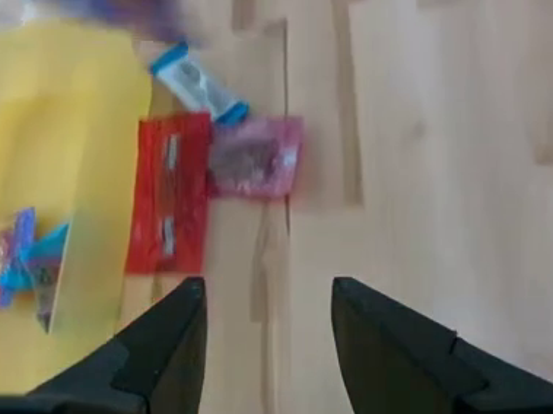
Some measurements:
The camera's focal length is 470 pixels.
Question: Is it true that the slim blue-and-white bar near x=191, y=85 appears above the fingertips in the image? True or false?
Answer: True

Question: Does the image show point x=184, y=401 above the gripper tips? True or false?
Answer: False

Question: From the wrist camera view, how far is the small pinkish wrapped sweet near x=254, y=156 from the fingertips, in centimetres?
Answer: 19.3

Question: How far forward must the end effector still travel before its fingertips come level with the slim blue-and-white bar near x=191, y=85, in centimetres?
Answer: 24.6

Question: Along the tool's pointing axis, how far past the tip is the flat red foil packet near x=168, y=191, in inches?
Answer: 7.6

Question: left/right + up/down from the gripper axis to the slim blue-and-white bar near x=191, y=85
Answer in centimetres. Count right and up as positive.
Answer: [-3.6, 2.7]

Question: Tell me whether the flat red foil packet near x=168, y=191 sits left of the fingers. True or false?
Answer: True

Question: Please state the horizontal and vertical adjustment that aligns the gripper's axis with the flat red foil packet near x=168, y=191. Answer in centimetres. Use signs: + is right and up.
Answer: [-4.8, -3.4]

